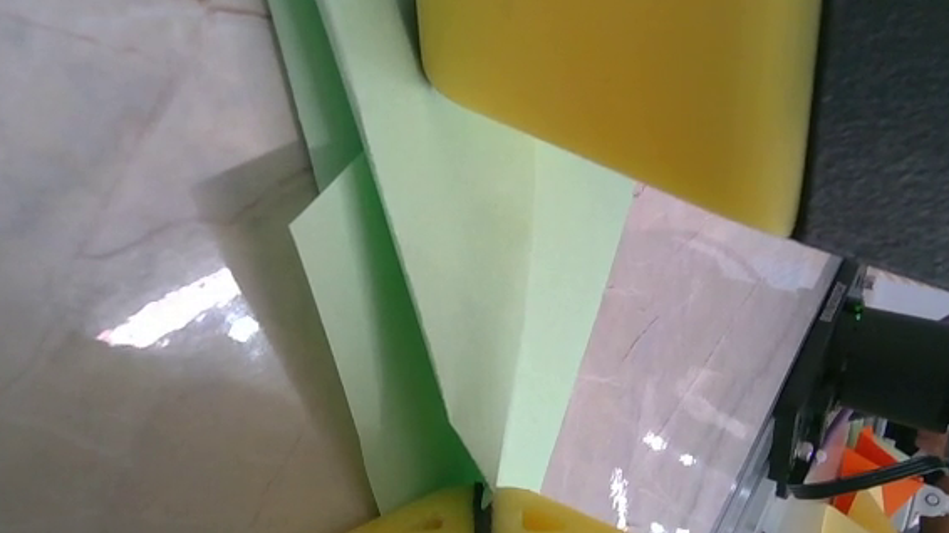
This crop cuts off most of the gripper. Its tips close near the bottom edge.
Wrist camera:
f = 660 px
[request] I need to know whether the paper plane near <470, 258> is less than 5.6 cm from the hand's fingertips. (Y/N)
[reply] Y
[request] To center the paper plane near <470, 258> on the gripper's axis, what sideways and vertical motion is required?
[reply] 0.2 cm left; 3.9 cm up
